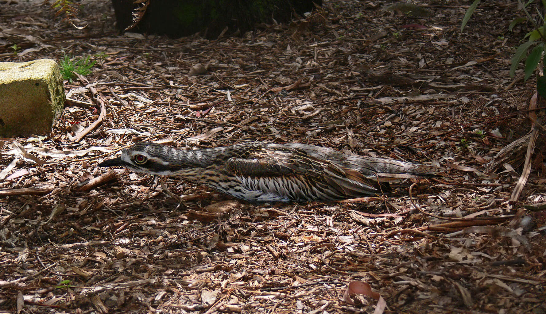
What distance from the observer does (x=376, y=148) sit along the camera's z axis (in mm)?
4570

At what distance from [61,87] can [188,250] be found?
288cm

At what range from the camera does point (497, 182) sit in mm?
3770

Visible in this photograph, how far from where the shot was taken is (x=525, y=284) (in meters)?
2.57

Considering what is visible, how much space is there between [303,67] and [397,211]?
9.66 feet

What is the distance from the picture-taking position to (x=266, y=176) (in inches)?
159

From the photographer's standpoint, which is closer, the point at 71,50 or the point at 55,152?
the point at 55,152

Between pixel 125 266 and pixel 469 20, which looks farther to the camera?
pixel 469 20

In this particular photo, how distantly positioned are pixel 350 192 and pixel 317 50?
2.98 m

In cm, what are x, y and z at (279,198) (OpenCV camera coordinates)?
(5, 37, 411)

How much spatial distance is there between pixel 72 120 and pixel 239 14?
9.51 ft

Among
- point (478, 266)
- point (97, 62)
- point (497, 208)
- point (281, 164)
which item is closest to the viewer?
point (478, 266)

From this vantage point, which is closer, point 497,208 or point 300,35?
point 497,208

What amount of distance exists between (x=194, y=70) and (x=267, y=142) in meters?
1.95

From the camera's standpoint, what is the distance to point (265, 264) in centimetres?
325

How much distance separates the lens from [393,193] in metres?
4.04

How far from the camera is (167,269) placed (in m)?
3.22

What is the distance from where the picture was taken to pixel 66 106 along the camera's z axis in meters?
5.36

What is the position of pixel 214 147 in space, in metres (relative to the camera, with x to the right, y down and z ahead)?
(-0.57, -0.09, 4.53)

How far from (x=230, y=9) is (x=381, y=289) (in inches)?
200

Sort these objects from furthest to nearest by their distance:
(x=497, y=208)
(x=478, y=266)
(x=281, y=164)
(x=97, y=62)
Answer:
1. (x=97, y=62)
2. (x=281, y=164)
3. (x=497, y=208)
4. (x=478, y=266)

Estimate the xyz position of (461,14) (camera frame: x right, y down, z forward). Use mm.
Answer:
(2716, -2055, 6691)

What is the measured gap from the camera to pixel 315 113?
5215mm
